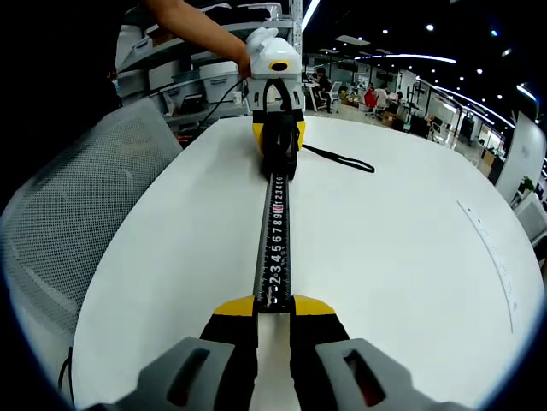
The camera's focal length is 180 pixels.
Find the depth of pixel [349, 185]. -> The camera is 247 mm from pixel [349, 185].
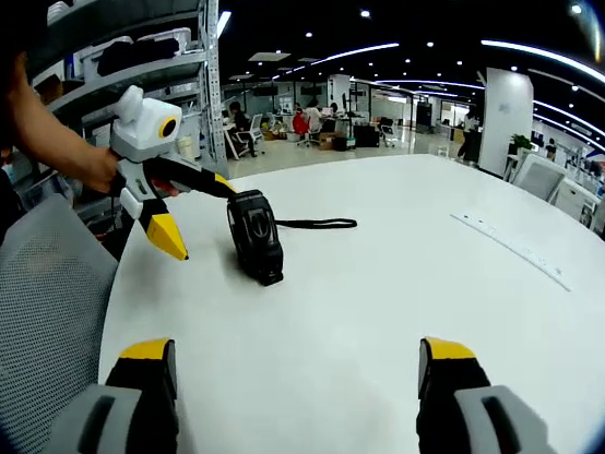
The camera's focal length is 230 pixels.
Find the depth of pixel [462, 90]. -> The camera is 4380 mm from pixel [462, 90].
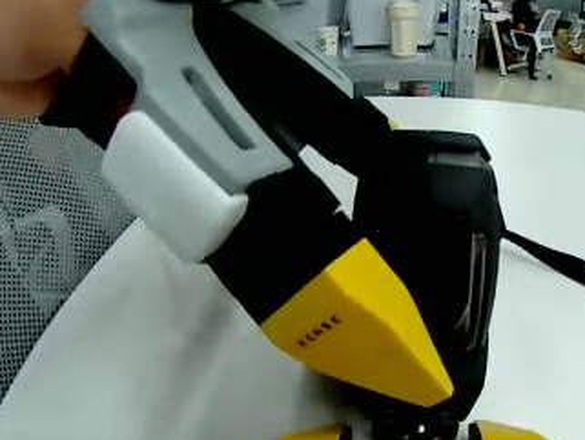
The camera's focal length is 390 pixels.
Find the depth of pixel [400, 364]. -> The camera is 83 mm from pixel [400, 364].
